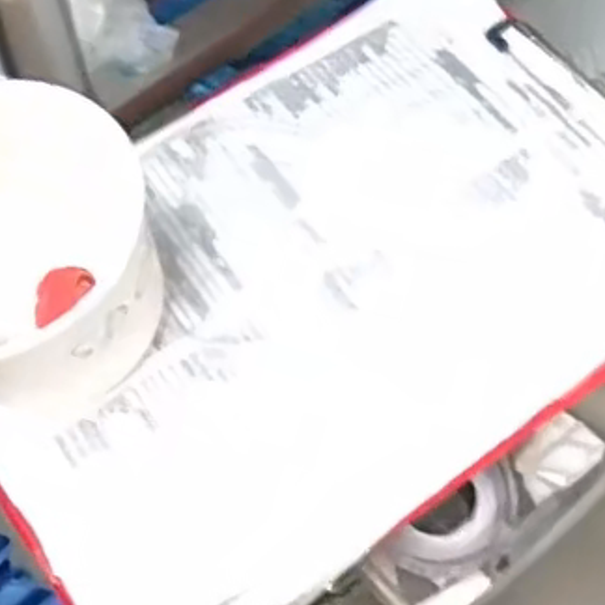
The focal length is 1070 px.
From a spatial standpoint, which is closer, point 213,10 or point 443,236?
point 443,236

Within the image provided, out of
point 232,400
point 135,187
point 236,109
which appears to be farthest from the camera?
point 236,109

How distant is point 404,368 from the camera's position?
1.560ft

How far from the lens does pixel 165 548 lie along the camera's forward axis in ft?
1.419

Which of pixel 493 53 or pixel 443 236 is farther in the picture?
pixel 493 53

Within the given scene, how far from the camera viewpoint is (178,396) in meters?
0.469

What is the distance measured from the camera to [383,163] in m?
0.525

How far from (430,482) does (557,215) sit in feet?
0.472

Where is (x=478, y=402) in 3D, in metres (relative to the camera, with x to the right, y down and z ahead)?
(0.077, 0.044, 0.468)

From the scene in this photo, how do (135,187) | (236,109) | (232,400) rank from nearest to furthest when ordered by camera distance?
(135,187), (232,400), (236,109)

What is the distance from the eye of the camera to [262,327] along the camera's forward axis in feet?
1.599

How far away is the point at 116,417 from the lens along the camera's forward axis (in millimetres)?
462

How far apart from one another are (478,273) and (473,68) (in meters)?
0.120

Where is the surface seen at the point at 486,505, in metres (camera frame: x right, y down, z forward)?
(0.083, 0.091, 0.480)

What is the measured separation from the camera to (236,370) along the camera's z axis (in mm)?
476

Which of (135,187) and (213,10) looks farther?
(213,10)

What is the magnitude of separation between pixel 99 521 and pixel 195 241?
0.469ft

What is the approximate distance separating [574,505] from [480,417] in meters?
0.062

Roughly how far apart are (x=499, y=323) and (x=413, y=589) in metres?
0.128

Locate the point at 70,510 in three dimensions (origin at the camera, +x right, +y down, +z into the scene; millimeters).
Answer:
(-97, 86, 439)

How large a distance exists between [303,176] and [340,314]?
79mm

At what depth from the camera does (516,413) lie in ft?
1.526

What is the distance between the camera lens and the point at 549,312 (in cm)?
48.6
